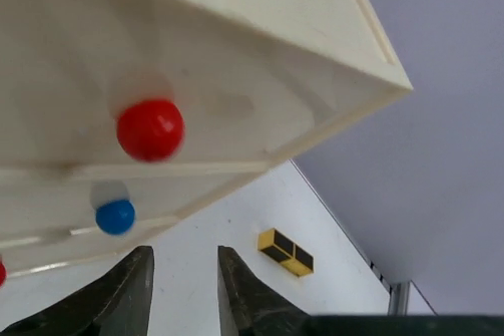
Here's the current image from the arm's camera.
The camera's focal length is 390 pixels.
<question>In image terms, is the yellow black block @ x=286, y=252 left of the end effector? True or false?</question>
<answer>false</answer>
<question>How far ahead along the tool axis is the yellow black block @ x=286, y=252 from the TCP? (in centimetres) Just the number.</question>
<answer>16.5</answer>
<question>Is the red knob @ x=150, y=130 less than 2.7 centimeters from the gripper's fingertips? True or false?</question>
<answer>false</answer>
